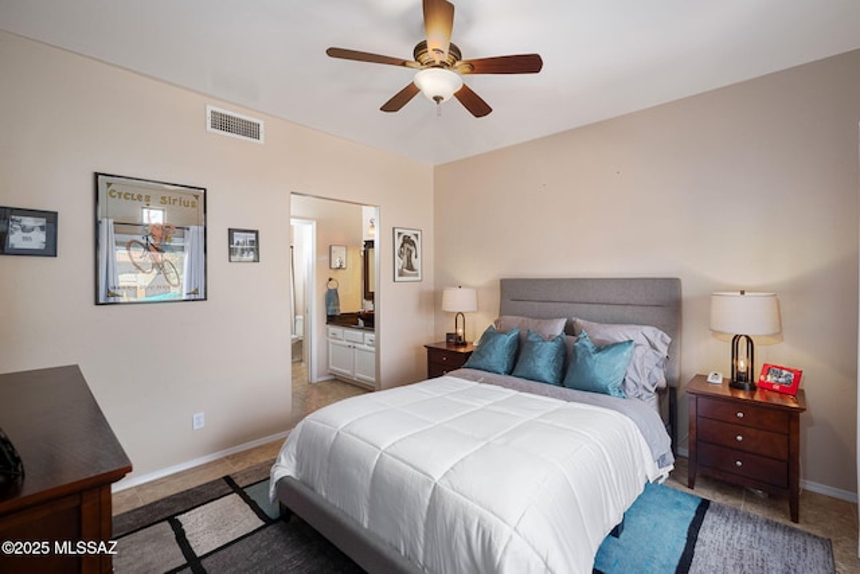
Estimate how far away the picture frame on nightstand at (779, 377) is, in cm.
253.8
